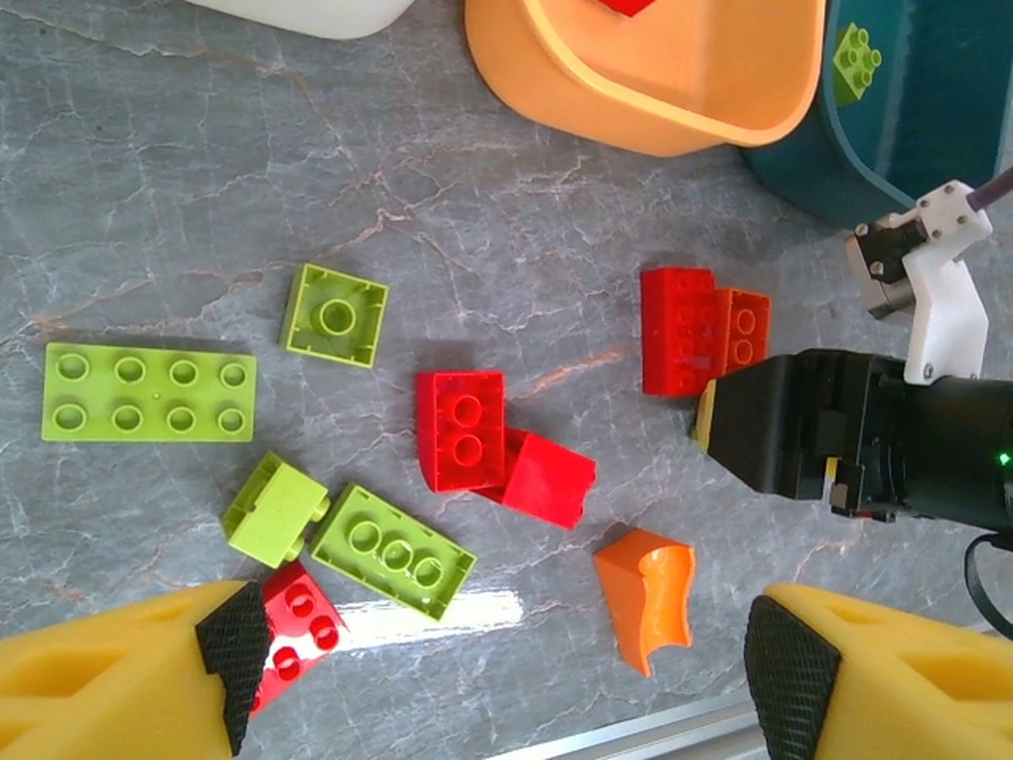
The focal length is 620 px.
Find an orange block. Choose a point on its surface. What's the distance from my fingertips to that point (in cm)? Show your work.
Where the fingertips would meet: pixel (506, 611), depth ≈ 9.4 cm
Orange block: pixel (644, 570), depth ≈ 28.9 cm
Ahead = object depth - fingertip depth = 28.9 - 9.4 = 19.5 cm
Right of the fingertips ≈ 6.7 cm
Down from the fingertips ≈ 5.3 cm
Distance = sqrt(ahead^2 + right^2 + down^2) = sqrt(19.5^2 + 6.7^2 + 5.3^2) = 21.3 cm
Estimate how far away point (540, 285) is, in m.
0.29
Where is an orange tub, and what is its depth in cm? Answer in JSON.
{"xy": [690, 75], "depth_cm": 32.8}
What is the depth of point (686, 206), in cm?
33.4
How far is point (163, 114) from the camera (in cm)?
21.7
